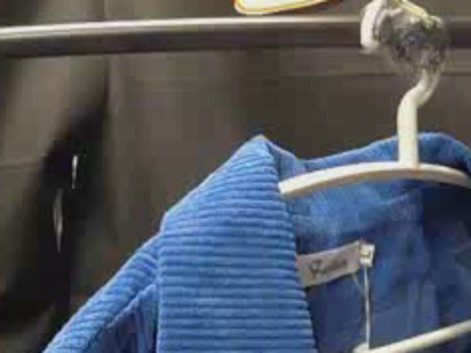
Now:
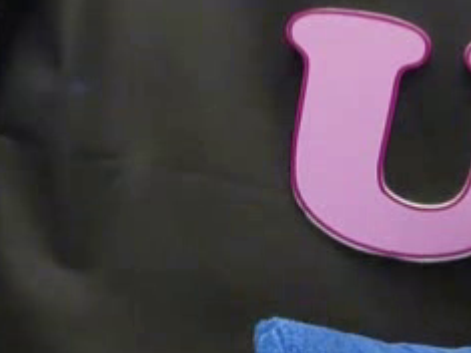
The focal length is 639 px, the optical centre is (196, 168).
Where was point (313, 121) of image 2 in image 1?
hidden
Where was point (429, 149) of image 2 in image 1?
hidden
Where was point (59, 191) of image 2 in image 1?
hidden
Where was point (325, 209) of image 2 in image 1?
hidden
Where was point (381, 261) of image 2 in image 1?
out of view
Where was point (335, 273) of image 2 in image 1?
out of view
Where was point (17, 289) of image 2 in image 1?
out of view
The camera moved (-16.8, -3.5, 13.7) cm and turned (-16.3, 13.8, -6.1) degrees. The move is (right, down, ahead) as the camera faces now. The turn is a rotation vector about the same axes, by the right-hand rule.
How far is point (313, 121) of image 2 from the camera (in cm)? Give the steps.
Same point in image 1: hidden, so can't triangulate
Depth by eye: about 68.4 cm
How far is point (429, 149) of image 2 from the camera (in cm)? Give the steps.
Same point in image 1: hidden, so can't triangulate
Depth by eye: about 65.9 cm
